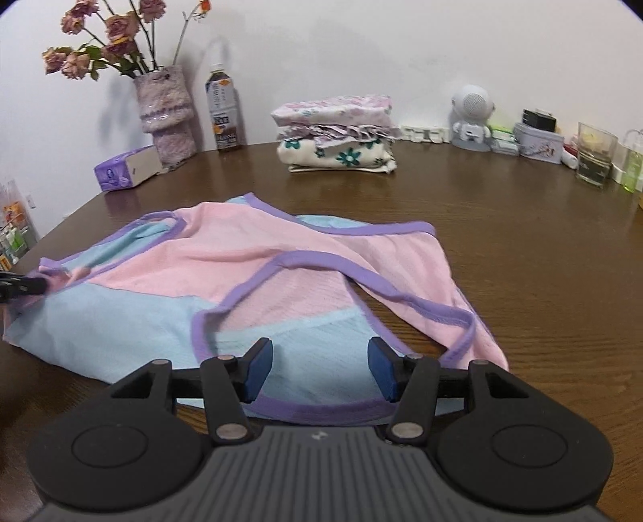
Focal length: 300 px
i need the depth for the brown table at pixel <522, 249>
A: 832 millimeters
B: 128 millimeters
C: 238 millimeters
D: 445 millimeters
C
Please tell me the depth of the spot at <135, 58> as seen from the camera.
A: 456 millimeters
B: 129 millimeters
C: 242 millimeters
A
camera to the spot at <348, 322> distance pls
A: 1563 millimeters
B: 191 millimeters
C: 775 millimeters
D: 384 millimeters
B
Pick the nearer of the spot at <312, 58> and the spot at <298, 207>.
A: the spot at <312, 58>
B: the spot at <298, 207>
B
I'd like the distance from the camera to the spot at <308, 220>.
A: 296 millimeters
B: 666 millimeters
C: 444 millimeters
A
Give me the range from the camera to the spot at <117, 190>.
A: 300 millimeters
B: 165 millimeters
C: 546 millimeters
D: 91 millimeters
C
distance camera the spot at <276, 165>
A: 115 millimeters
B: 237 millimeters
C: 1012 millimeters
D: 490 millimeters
D
